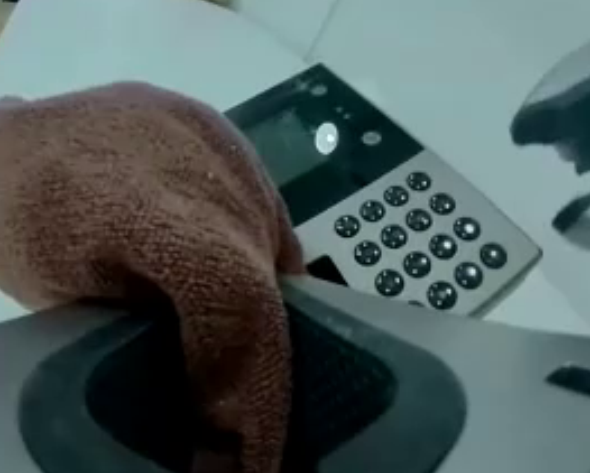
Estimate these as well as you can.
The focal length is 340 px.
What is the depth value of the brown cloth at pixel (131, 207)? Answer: The brown cloth at pixel (131, 207) sits about 76 millimetres away.
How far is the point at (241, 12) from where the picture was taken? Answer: 827 millimetres, roughly.
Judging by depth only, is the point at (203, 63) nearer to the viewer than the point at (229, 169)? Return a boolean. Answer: False
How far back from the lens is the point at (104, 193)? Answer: That's 76 millimetres.
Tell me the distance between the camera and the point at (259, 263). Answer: The depth is 88 millimetres.
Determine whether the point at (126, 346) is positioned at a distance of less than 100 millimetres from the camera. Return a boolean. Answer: True
